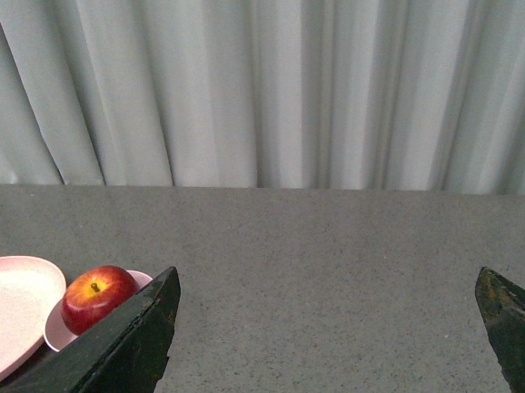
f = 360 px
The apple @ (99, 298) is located 34.9 cm from the end effector's fingertips.
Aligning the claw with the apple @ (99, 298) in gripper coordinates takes 20.6 cm left and 20.8 cm down.
